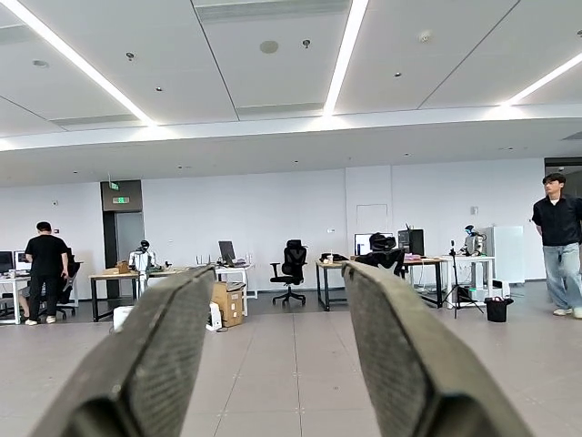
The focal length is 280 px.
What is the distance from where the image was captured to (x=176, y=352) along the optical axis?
69 mm

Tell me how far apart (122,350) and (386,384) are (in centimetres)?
6.0

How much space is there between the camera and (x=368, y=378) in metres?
0.073

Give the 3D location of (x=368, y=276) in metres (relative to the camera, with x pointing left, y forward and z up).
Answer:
(-0.023, 0.077, -0.009)

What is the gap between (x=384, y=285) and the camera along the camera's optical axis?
0.070 metres

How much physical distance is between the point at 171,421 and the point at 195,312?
1.01 inches

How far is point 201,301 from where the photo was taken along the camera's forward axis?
3.24 inches

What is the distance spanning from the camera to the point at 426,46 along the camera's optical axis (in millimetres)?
2137

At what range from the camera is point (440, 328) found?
0.197 feet

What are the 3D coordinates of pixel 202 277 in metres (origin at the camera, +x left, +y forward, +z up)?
(0.026, 0.085, -0.011)

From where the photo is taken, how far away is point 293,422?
1.368 meters

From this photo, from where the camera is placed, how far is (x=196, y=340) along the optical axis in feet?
0.258

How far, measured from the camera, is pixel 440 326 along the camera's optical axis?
61 mm

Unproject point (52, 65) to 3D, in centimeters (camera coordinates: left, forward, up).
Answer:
(183.4, 213.2, 139.8)

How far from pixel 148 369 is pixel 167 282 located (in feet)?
0.078
